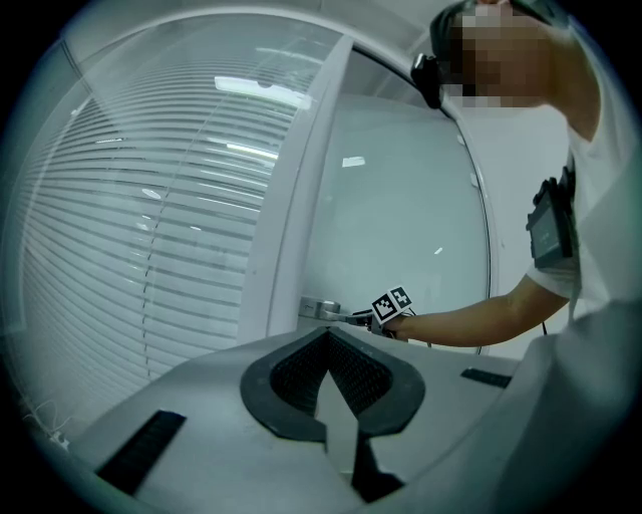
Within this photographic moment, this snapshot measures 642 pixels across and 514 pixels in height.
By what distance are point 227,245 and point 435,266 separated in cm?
62.2

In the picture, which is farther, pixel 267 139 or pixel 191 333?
pixel 267 139

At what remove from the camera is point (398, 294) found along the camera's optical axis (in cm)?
36.3

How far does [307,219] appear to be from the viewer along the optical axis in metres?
0.199

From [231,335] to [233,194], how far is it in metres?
0.181

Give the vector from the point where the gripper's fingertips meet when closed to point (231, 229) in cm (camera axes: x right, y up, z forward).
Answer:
(-12.0, 8.6, 6.1)

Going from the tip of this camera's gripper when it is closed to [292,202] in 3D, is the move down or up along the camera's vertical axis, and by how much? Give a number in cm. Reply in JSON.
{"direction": "up", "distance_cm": 12.4}

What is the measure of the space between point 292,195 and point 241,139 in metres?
0.126

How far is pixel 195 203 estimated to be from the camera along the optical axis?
15.7 cm

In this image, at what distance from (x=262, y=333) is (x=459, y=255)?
650mm

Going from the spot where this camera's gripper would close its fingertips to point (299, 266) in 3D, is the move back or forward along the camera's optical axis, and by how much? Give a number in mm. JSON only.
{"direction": "forward", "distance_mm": 80}

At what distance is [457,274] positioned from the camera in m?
0.439

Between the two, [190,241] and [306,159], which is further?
[306,159]

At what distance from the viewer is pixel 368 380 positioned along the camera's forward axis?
6.5cm

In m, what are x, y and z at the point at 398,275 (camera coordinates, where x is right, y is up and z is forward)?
(0.286, -0.075, 0.524)

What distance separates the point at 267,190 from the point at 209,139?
133mm

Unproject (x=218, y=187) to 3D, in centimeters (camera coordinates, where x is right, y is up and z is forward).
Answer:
(-13.6, 9.0, 16.8)

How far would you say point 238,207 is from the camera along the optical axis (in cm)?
17.5

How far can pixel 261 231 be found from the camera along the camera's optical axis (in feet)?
0.592

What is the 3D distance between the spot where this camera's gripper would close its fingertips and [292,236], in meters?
0.120

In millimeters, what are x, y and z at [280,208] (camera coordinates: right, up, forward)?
(-53, 61, 188)

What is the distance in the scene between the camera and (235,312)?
165 millimetres

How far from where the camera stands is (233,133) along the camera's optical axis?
0.175m

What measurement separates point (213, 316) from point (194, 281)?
4.9cm
